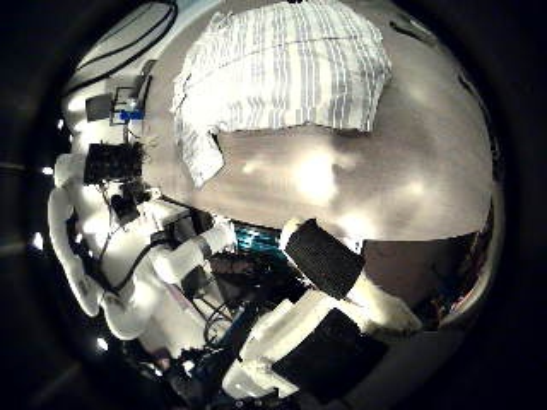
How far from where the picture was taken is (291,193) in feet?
0.91

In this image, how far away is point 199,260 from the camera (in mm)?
398

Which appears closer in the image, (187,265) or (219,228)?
(187,265)

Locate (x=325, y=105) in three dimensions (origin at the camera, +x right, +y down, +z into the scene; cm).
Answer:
(10.3, -17.6, 18.6)

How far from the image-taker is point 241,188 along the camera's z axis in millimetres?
337

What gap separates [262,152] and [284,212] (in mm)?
147

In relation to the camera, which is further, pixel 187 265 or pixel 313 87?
pixel 187 265

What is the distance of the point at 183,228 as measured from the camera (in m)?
1.35

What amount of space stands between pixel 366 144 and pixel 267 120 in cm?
20.1

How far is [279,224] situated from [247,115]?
10.74 inches

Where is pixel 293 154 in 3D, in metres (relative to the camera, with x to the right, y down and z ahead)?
(0.049, -0.096, 0.251)

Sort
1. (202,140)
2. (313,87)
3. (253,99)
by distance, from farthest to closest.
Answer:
(202,140) > (253,99) > (313,87)

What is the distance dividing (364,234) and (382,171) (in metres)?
0.13

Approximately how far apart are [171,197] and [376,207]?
809 mm

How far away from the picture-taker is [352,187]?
21.4 centimetres

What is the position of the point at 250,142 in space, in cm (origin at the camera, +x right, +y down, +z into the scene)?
(-4.4, -14.0, 28.7)

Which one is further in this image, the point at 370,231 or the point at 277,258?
the point at 277,258

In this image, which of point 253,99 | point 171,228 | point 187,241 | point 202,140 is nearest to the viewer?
point 253,99

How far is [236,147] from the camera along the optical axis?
0.31 m

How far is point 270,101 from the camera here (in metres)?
0.23

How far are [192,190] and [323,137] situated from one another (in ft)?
1.56

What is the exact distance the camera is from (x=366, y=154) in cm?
18.6

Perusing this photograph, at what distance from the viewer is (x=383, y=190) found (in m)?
0.19
